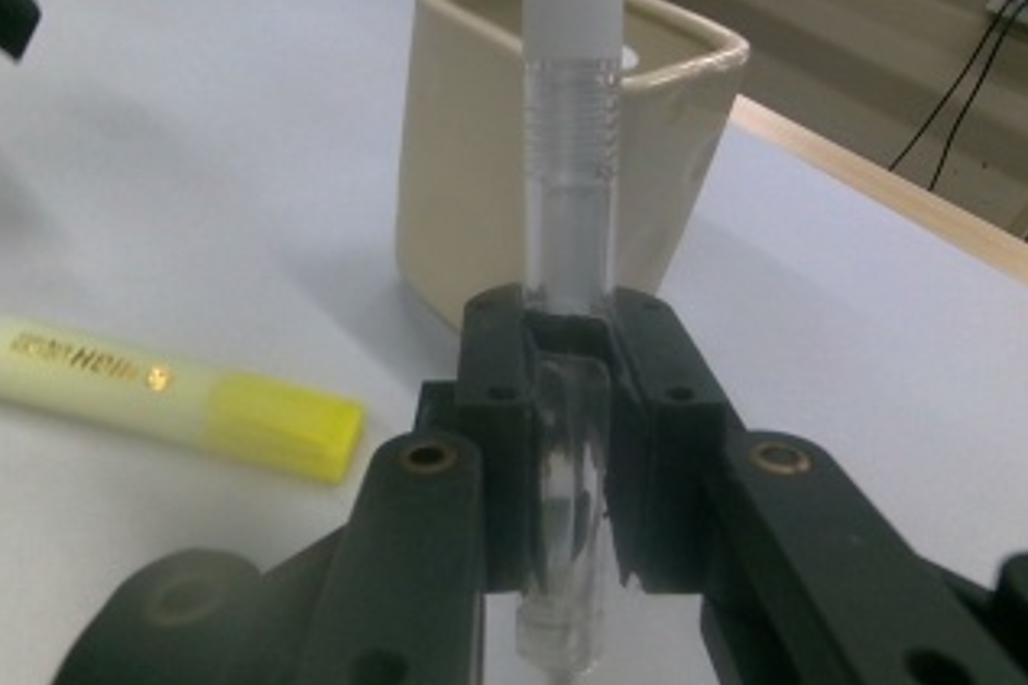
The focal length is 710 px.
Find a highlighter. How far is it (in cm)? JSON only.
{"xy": [147, 394], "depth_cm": 19.0}
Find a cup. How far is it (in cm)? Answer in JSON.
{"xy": [481, 189], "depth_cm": 20.3}
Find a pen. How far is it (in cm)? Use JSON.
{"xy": [569, 202], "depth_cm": 9.0}
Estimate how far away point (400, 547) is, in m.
0.058
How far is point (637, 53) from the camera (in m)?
0.235
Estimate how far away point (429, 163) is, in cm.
21.6
